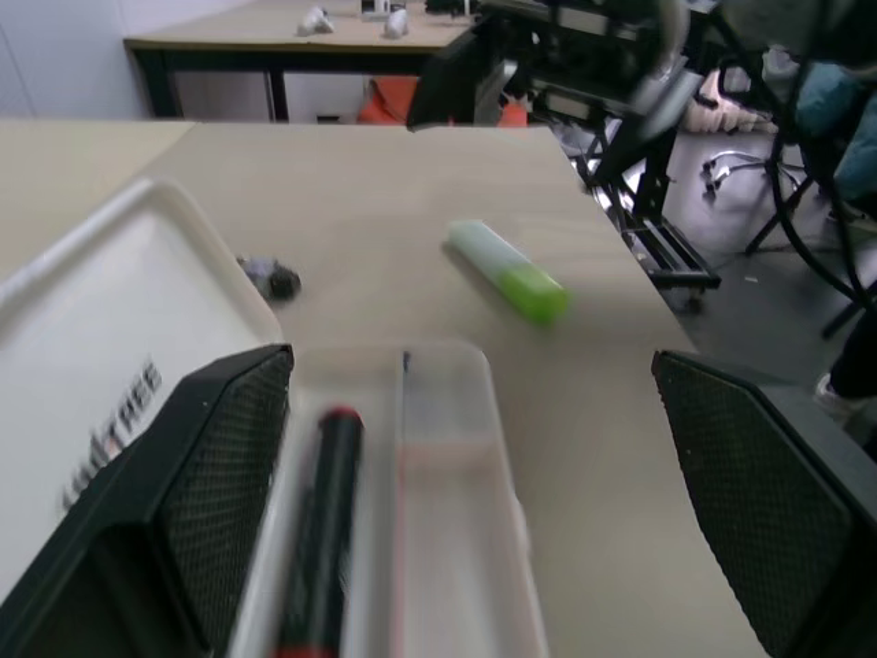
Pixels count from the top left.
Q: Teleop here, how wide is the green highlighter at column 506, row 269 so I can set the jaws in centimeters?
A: 2.5
